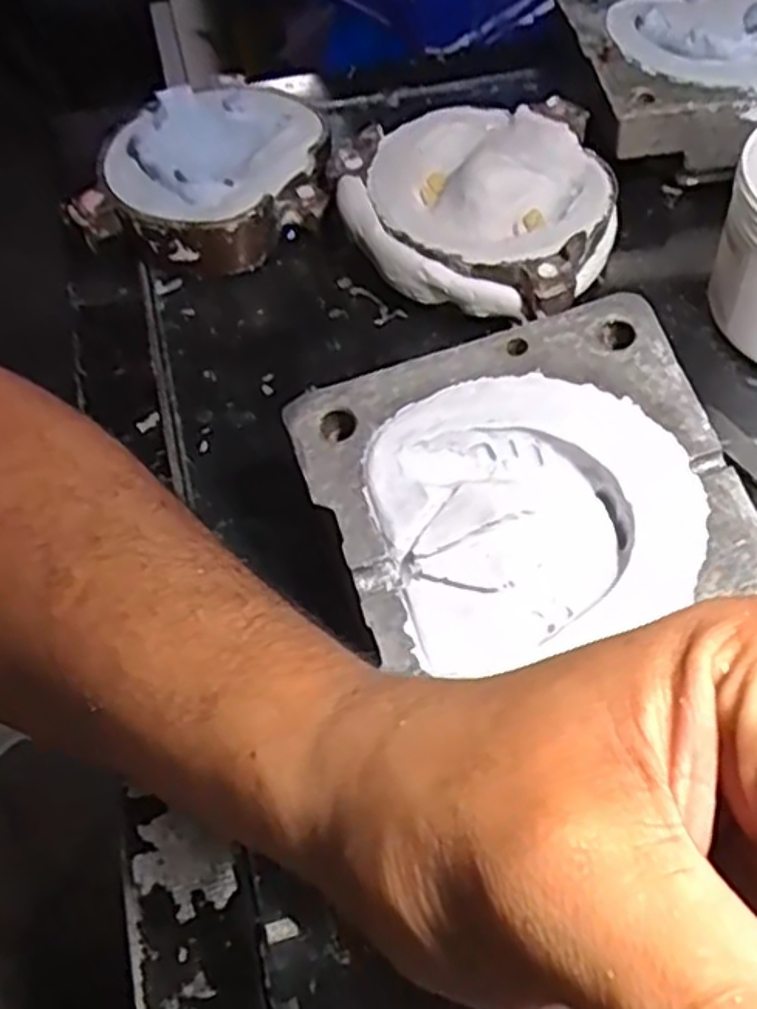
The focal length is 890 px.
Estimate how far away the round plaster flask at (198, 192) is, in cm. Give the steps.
Endpoints: (67, 205), (328, 205)
Real size ≈ 11.3 cm
Size in pixels = 328 - 67 = 261 px
Distance = focal length × real size / size in pixels = 890 × 11.3 / 261 = 38.5 cm
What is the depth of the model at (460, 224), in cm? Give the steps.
Endpoints: (336, 206), (616, 206)
Real size ≈ 11.4 cm
Size in pixels = 616 - 336 = 280 px
Distance = focal length × real size / size in pixels = 890 × 11.4 / 280 = 36.2 cm
